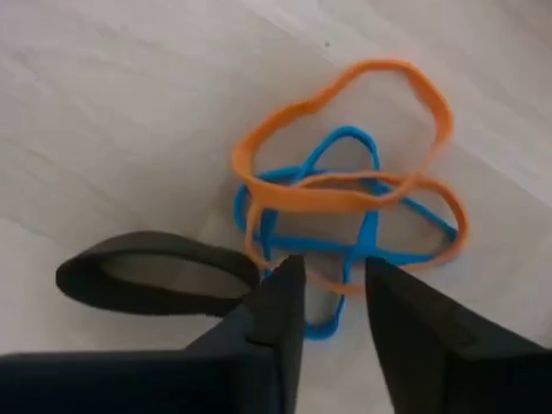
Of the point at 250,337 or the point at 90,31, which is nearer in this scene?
the point at 250,337

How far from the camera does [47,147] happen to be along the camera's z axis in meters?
0.12

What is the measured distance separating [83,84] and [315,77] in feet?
0.23

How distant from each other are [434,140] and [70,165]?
0.12 m

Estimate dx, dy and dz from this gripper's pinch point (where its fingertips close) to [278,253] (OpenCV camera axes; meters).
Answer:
(-0.016, -0.004, 0.019)

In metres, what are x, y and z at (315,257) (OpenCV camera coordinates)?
(0.014, 0.017, 0.128)

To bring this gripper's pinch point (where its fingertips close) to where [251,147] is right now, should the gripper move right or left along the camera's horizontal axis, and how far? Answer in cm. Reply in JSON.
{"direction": "left", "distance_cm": 2.5}

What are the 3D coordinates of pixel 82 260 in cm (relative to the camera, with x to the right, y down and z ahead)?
(-5.6, 1.6, 11.2)

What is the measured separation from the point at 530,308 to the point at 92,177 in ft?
0.53

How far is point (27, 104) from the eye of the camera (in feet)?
0.38

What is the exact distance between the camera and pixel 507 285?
0.13m

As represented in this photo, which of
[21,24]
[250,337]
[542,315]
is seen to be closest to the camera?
[250,337]

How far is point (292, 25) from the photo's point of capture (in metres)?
0.11

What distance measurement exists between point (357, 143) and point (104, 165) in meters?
0.08

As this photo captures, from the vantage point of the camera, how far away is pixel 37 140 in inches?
4.66

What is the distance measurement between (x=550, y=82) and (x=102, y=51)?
0.462 ft

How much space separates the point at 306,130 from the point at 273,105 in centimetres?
1.3

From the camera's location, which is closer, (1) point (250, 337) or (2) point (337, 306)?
(1) point (250, 337)

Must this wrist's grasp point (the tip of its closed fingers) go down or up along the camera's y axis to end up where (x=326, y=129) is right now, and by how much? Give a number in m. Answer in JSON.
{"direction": "up", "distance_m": 0.044}

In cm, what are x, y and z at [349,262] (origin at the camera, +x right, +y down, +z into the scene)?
(2.5, 1.9, 12.8)

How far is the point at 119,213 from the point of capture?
12.4 cm

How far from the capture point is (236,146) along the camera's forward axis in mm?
119

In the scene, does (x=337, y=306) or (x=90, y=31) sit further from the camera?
(x=337, y=306)

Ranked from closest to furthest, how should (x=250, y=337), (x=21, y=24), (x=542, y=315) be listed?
(x=250, y=337) < (x=21, y=24) < (x=542, y=315)

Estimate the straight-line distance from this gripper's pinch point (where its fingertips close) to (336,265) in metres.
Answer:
0.02

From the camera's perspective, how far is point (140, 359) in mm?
35

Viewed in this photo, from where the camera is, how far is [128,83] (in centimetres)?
11.5
